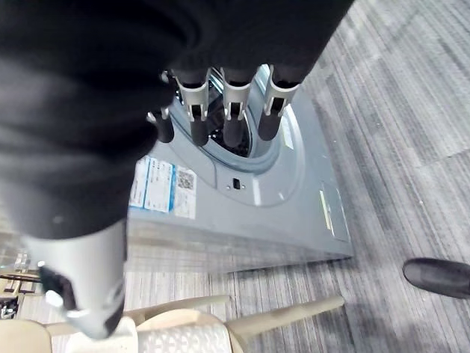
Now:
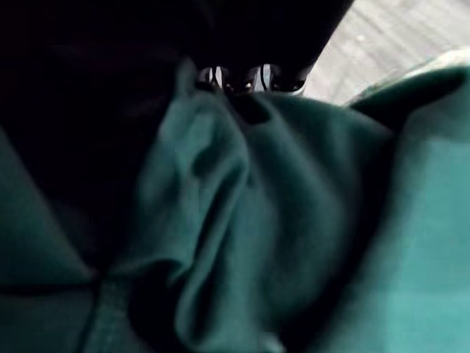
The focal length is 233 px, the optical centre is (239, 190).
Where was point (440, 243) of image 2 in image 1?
out of view
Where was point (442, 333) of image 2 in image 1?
out of view
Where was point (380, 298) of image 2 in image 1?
out of view
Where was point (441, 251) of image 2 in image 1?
out of view
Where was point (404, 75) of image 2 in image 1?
out of view
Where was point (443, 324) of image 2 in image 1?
out of view
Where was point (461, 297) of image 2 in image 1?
out of view
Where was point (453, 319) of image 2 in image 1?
out of view
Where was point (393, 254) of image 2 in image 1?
out of view
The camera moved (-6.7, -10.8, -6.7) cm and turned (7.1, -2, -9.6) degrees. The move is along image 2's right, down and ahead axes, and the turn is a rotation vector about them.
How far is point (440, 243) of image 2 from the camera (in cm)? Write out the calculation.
In image 1: out of view, so can't triangulate
Depth by eye: about 5.7 cm
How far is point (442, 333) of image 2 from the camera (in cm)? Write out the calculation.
In image 1: out of view, so can't triangulate
Depth by eye: about 5.7 cm
